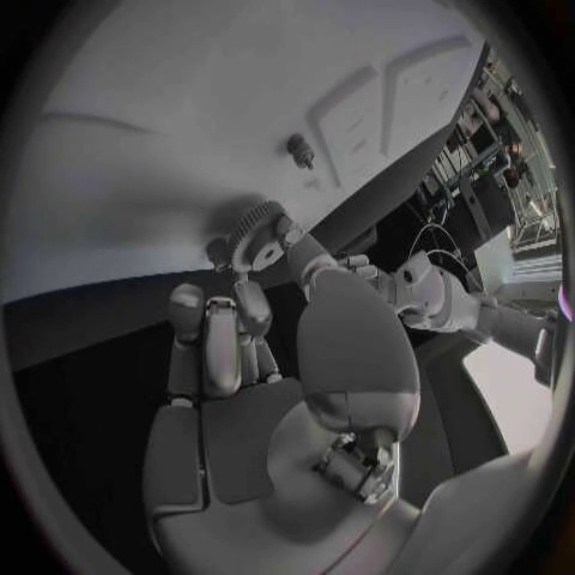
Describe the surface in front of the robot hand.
It is a smooth, pale grey or white tabletop with raised or recessed outlines on it.
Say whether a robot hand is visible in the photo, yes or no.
Yes, a robot hand is visible.
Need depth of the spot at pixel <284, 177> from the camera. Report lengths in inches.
Estimated at 4.8 inches.
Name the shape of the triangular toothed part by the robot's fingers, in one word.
Round
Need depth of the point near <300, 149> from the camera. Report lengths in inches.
Estimated at 3.5 inches.
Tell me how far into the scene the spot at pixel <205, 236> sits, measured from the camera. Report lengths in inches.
Estimated at 5.1 inches.
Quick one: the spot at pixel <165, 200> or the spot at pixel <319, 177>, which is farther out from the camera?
Probably the spot at pixel <319, 177>.
